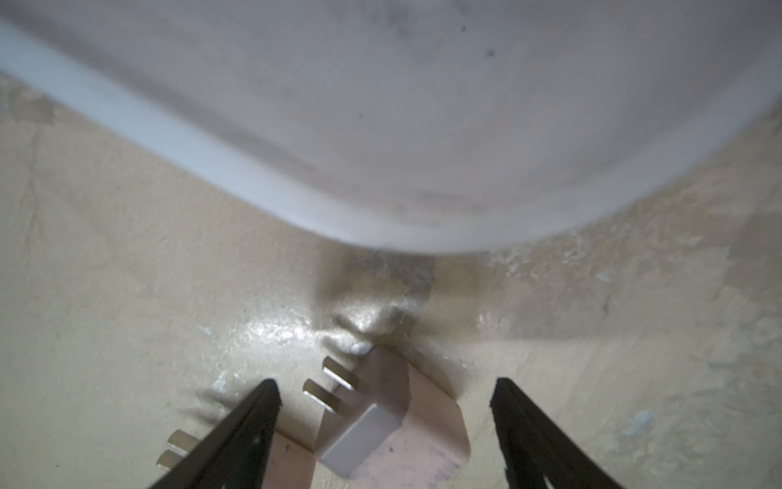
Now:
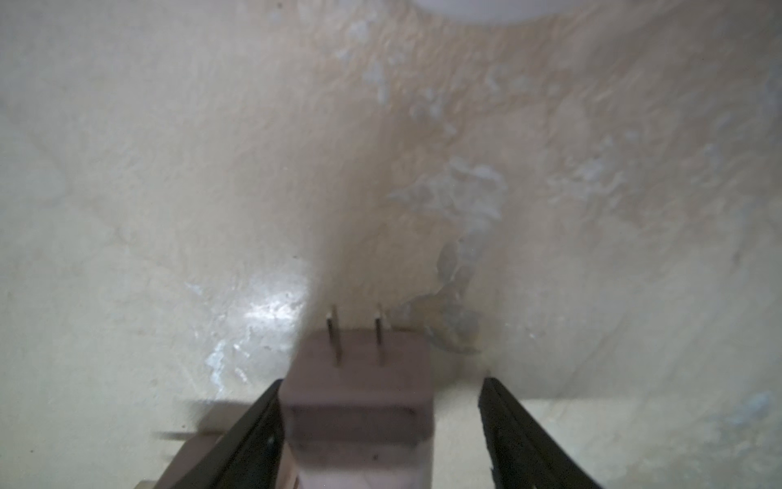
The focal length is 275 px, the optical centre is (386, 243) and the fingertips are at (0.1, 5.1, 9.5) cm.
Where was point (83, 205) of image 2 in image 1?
[124, 268]
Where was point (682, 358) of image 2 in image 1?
[579, 382]
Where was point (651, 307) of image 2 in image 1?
[550, 343]
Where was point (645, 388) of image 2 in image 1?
[555, 407]
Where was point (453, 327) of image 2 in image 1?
[405, 358]
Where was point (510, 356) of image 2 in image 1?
[450, 381]
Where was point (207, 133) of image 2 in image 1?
[220, 219]
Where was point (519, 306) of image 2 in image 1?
[453, 343]
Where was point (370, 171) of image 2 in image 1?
[337, 246]
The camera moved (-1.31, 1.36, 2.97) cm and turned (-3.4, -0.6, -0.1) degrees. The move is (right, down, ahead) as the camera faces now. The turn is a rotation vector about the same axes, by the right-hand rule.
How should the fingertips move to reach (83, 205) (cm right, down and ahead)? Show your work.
Same point in image 1: (124, 268)
Lens distortion: small
Corrected for the turn = (124, 268) rotated by (3.4, 0.6, 0.1) degrees = (130, 251)
Parallax in x = 130 - 83 = 47 px
Pixels from centre = 130 - 386 = -256 px
Depth = (focal length * move right - pixels from centre * move ahead) / parallax = (275 * (-1.31) - (-256) * 2.97) / 47 = (-360.25 - (-760.32)) / 47 = 400.07 / 47 = 8.5 cm
Right of the camera = (x - centre x) * depth / focal length = (83 - 386) * 8.5 / 275 = -9.4 cm
Down from the camera = (y - centre y) * depth / focal length = (205 - 243) * 8.5 / 275 = -1.2 cm
From the fingertips = (right, down, depth) - fingertips = (-9.4, -1.2, 8.5) - (0.1, 5.1, 9.5) = (-9.5, -6.3, -1.0) cm
Between the fingers? no
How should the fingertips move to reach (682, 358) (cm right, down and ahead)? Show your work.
Same point in image 1: (579, 382)
Lens distortion: small
Corrected for the turn = (579, 382) rotated by (3.4, 0.6, 0.1) degrees = (578, 363)
Parallax in x = 578 - 682 = -104 px
Pixels from centre = 578 - 386 = 192 px
Depth = (focal length * move right - pixels from centre * move ahead) / parallax = (275 * (-1.31) - 192 * 2.97) / (-104) = (-360.25 - 570.24) / (-104) = -930.49 / (-104) = 8.9 cm
Right of the camera ~ 9.7 cm
Down from the camera ~ 3.5 cm
From the fingertips = (right, down, depth) - fingertips = (9.7, 3.5, 8.9) - (0.1, 5.1, 9.5) = (9.6, -1.6, -0.6) cm
Between the fingers? no
